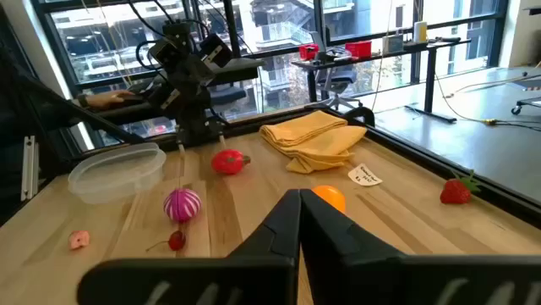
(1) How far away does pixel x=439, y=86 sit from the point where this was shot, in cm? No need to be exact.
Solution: Somewhere near 381 cm.
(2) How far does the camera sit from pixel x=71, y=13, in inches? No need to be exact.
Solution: It's about 116 in away.
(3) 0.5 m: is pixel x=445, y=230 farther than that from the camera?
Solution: no
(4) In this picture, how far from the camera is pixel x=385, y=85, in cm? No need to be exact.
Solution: About 370 cm from the camera.
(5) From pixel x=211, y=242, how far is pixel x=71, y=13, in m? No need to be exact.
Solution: They're about 3.71 m apart.
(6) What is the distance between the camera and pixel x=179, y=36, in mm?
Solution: The camera is 572 mm from pixel x=179, y=36.
